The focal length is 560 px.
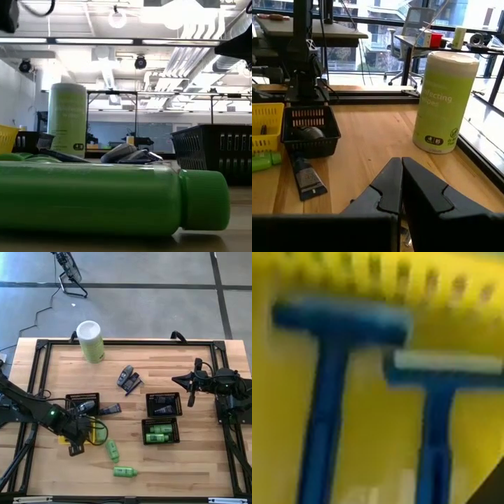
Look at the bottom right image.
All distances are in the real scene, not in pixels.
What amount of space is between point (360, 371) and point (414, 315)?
26 mm

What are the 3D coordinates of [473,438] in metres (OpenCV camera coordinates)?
(0.031, 0.020, 0.180)

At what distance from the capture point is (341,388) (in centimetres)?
17.5

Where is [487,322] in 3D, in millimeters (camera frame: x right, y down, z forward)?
(32, -16, 163)

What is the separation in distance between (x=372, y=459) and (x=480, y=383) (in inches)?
1.71

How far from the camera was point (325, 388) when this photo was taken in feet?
0.567

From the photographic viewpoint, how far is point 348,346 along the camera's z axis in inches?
6.80

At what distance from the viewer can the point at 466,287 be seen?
137 millimetres

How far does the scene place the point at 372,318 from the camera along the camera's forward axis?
0.168 m

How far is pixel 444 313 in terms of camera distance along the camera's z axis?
0.165 meters

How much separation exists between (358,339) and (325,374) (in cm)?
1.4

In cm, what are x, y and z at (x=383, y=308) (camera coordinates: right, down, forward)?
(0.2, -2.0, 16.7)

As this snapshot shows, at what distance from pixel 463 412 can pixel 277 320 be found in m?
0.063

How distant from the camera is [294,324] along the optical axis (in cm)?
17.3

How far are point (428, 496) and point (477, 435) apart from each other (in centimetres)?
2.5

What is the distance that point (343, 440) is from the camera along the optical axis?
0.182 m

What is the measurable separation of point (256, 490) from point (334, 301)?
0.216 feet

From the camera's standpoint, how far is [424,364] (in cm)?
16.4
